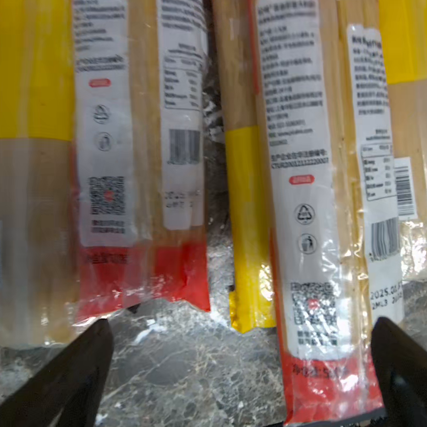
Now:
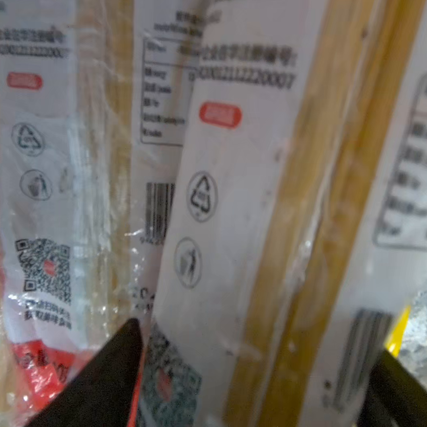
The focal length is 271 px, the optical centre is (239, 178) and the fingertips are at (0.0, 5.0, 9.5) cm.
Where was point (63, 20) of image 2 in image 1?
[121, 51]
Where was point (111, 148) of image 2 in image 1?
[148, 113]
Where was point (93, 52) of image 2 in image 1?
[138, 66]
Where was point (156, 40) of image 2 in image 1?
[170, 57]
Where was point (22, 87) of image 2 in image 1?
[98, 86]
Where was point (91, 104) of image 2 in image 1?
[137, 91]
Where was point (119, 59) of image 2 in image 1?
[151, 67]
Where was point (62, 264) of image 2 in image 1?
[119, 189]
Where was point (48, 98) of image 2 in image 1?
[114, 90]
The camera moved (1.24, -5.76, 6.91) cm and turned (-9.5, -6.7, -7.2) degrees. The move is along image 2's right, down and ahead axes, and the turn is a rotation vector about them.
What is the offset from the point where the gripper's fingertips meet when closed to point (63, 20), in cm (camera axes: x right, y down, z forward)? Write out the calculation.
Same point in image 1: (121, 51)
Lens distortion: small
With the camera's turn undone = (121, 51) rotated by (9.5, 6.7, 7.2) degrees = (168, -15)
Shift in x = 168 - 63 = 105 px
Pixels from centre = 168 - 239 = -71 px
Depth = (focal length * move right - pixels from centre * move ahead) / shift = (271 * 1.24 - (-71) * 6.91) / 105 = (336.04 - (-490.61)) / 105 = 826.65 / 105 = 7.9 cm
Right of the camera: about -5.1 cm
Down from the camera: about -4.3 cm
Offset = (right, down, depth) - fingertips = (-5.1, -4.3, 7.9) - (0.0, 5.0, 9.5) = (-5.1, -9.3, -1.6) cm
Between the fingers? no
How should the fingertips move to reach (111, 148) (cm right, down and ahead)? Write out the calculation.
Same point in image 1: (148, 113)
Lens distortion: small
With the camera's turn undone = (148, 113) rotated by (9.5, 6.7, 7.2) degrees = (190, 56)
Shift in y = 56 - 148 = -92 px
Pixels from centre = 56 - 178 = -122 px
Depth = (focal length * move down - pixels from centre * move ahead) / shift = (271 * (-5.76) - (-122) * 6.91) / (-92) = (-1560.96 - (-843.02)) / (-92) = -717.94 / (-92) = 7.8 cm
Right of the camera = (x - centre x) * depth / focal length = (111 - 239) * 7.8 / 271 = -3.7 cm
Down from the camera = (y - centre y) * depth / focal length = (148 - 178) * 7.8 / 271 = -0.9 cm
Offset = (right, down, depth) - fingertips = (-3.7, -0.9, 7.8) - (0.0, 5.0, 9.5) = (-3.7, -5.9, -1.7) cm
Between the fingers? no
